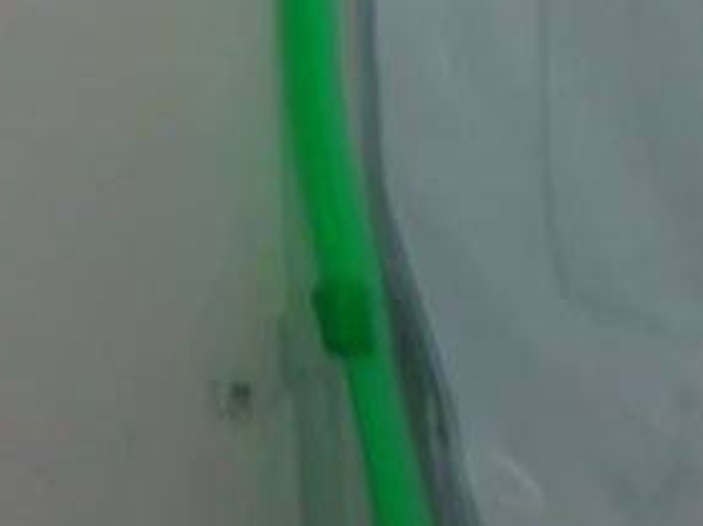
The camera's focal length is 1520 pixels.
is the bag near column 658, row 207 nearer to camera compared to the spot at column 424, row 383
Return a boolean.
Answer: False
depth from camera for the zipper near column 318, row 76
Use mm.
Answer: Roughly 259 mm.
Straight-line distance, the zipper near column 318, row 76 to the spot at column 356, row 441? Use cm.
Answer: roughly 6.2 cm
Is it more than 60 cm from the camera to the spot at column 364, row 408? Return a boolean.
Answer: False
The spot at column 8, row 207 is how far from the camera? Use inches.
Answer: Close to 8.4 in.
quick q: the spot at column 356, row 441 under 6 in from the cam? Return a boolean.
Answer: False
